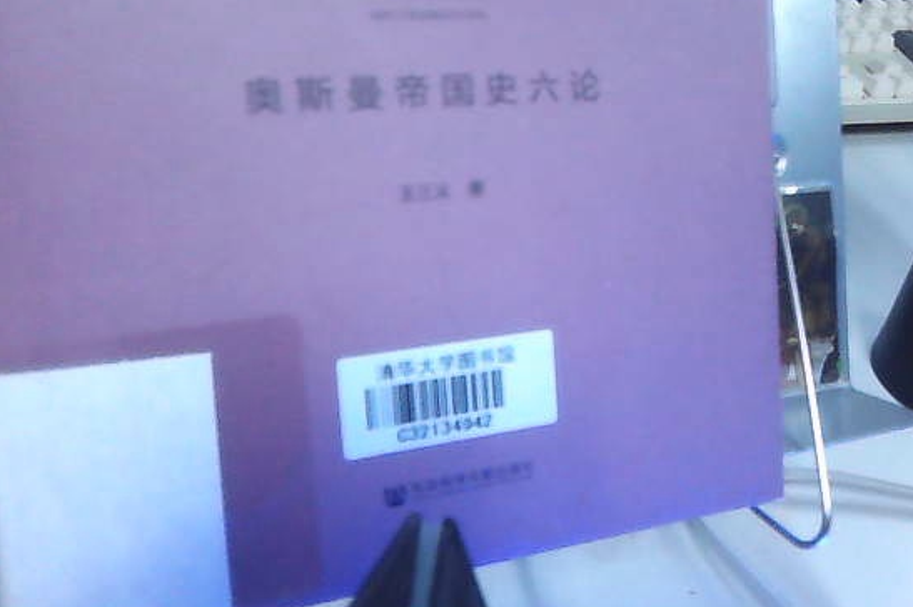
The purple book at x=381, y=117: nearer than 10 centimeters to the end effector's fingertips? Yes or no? Yes
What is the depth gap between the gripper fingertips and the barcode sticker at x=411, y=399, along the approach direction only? 0.042 meters
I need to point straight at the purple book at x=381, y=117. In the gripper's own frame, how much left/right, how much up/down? Left: 0.013 meters / up: 0.032 meters
